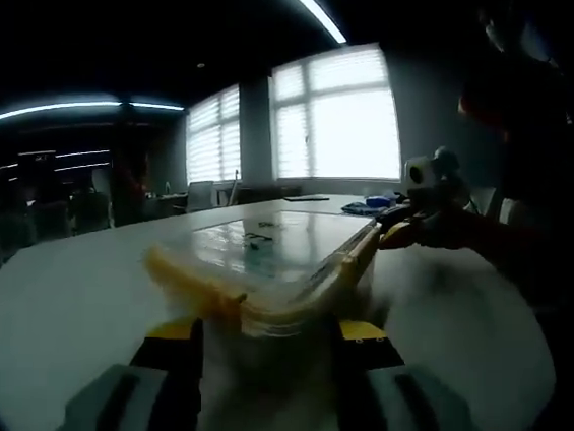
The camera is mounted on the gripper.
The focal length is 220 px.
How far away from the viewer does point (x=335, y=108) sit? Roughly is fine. approx. 237 cm
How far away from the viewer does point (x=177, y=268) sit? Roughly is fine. approx. 12 cm
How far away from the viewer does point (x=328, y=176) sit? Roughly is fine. approx. 259 cm
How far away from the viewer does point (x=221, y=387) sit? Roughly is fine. approx. 11 cm
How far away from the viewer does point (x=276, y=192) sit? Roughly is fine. approx. 280 cm
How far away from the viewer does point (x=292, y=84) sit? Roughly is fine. approx. 265 cm
